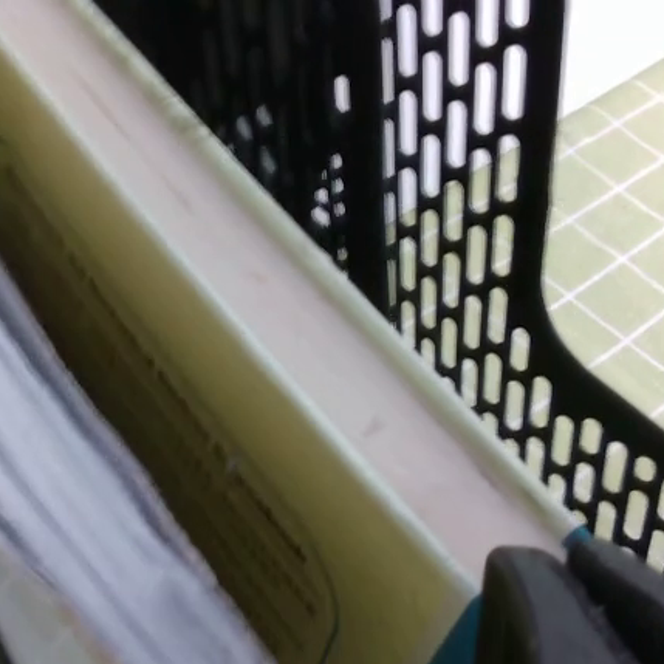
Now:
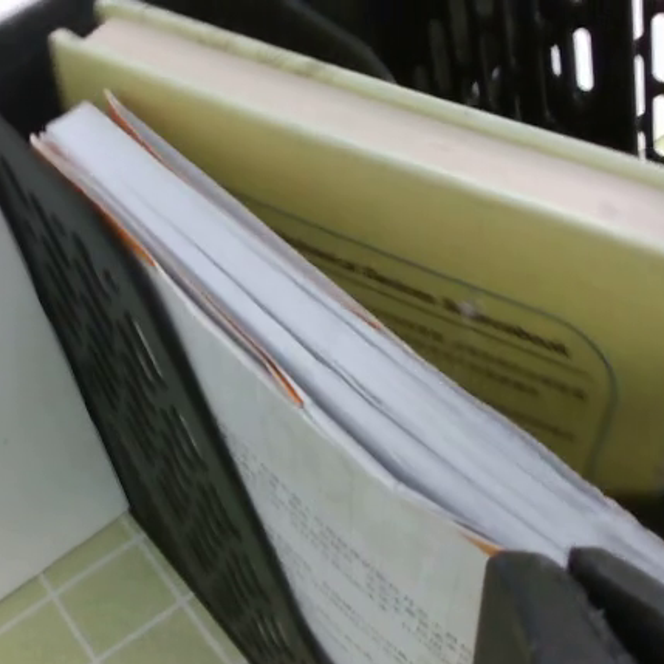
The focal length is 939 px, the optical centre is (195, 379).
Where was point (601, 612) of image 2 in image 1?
on the gripper
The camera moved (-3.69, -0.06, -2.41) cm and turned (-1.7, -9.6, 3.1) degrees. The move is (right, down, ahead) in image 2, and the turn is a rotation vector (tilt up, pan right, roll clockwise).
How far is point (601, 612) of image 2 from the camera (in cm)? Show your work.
Same point in image 1: it moves with the camera, so can't triangulate
Depth ≈ 9.8 cm
